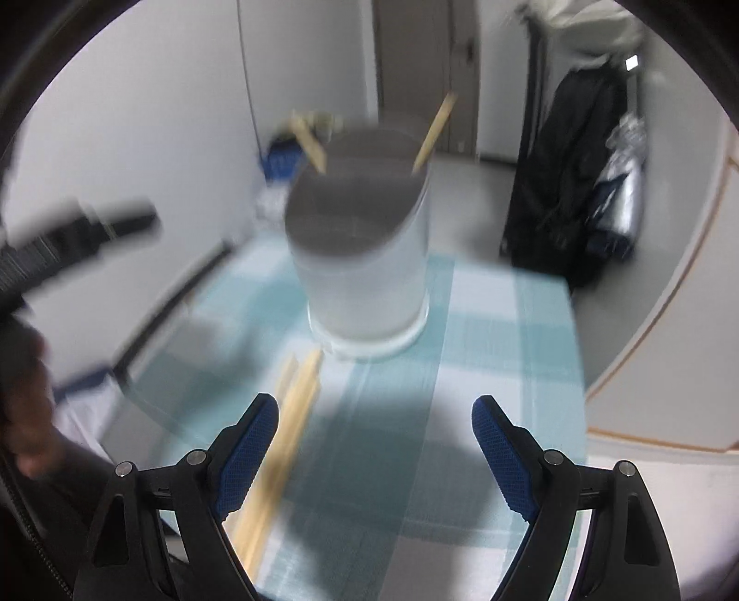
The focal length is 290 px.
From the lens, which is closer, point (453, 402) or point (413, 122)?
point (453, 402)

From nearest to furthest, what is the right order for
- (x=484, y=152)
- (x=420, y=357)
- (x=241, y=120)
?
(x=420, y=357)
(x=241, y=120)
(x=484, y=152)

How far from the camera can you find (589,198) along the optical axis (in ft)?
0.996

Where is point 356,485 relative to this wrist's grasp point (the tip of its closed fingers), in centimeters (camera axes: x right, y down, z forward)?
(-1.5, 7.8, 4.6)

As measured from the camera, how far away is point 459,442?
0.632 ft

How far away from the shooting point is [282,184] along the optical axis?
119.3 cm

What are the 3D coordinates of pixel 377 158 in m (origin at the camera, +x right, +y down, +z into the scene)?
(0.000, -0.136, 0.212)

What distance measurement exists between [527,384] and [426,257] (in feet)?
0.459

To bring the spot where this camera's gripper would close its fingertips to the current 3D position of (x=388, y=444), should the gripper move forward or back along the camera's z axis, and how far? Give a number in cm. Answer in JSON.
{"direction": "forward", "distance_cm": 6.7}

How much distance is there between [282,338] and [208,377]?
0.086 m

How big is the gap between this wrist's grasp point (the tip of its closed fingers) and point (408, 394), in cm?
10.1

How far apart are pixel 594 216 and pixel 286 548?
493mm

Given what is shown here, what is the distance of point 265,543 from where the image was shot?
140 mm

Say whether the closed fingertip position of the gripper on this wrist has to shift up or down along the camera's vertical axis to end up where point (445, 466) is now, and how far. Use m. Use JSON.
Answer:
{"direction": "down", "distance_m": 0.067}

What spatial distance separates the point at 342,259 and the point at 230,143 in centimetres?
121.2

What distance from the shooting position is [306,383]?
0.234 metres

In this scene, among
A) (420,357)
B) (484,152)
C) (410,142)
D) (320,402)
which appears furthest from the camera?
(484,152)

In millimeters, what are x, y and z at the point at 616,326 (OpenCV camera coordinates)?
(360, 8, 317)

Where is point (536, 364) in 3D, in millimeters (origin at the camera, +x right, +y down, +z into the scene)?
(147, 41, 232)

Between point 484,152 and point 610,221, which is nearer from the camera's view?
point 610,221

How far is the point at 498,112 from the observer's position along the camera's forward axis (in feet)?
5.394

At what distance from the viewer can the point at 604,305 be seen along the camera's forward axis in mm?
364

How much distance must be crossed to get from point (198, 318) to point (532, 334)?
1.225 ft

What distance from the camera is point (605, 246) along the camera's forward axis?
0.296m

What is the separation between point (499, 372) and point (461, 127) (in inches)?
93.88

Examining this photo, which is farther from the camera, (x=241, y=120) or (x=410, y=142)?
(x=241, y=120)

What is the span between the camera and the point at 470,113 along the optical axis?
174.6cm
